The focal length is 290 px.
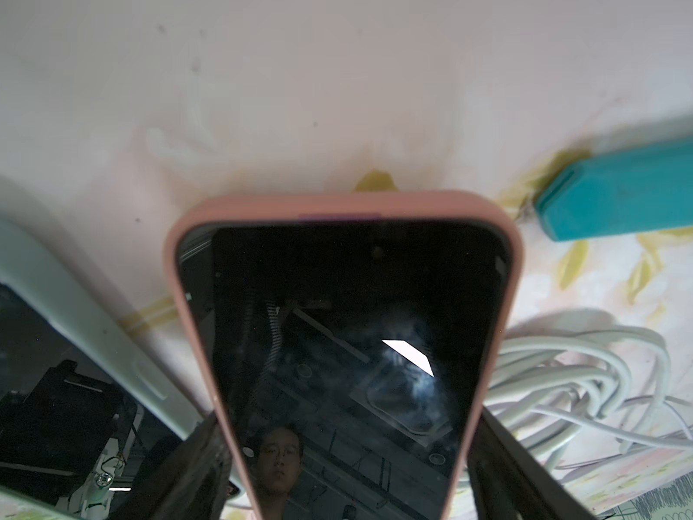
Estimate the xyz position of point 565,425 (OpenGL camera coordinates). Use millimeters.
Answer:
(129, -91, -172)

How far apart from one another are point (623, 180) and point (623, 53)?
29 mm

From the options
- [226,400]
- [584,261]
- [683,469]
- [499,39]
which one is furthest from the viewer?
[683,469]

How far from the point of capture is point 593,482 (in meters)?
0.358

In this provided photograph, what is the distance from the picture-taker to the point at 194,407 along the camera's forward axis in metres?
0.110

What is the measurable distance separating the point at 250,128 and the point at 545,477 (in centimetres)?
9.6

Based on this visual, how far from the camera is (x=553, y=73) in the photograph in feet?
0.217

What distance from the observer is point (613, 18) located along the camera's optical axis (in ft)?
0.202

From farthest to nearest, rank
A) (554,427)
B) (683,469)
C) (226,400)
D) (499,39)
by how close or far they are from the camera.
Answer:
(683,469) → (554,427) → (226,400) → (499,39)

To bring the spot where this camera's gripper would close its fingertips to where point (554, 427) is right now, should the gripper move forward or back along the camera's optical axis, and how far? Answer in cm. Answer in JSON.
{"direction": "forward", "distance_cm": 7.9}

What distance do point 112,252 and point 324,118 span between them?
60 millimetres

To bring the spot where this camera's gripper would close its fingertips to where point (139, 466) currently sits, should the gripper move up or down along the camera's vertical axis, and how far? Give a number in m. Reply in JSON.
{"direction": "down", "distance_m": 0.023}

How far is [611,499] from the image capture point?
0.469 metres

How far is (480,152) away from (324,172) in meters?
0.041

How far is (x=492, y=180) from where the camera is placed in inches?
3.17

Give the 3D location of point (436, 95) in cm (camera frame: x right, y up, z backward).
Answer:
(2.0, 3.5, -6.5)

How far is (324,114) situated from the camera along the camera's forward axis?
6.3cm

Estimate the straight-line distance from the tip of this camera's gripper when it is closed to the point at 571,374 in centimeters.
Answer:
9.7

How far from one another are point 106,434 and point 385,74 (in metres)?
0.128

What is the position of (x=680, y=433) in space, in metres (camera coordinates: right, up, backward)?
(0.333, -0.162, -0.291)

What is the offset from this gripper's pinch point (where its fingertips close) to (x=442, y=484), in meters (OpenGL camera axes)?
(0.031, -0.021, -0.001)

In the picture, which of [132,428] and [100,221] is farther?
[132,428]

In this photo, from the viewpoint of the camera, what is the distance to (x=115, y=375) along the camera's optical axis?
0.080 m

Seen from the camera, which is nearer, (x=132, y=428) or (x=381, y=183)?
(x=381, y=183)

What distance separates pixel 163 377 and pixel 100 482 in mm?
57

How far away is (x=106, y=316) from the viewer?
3.08 inches

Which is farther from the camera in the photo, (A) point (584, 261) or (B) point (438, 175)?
(A) point (584, 261)
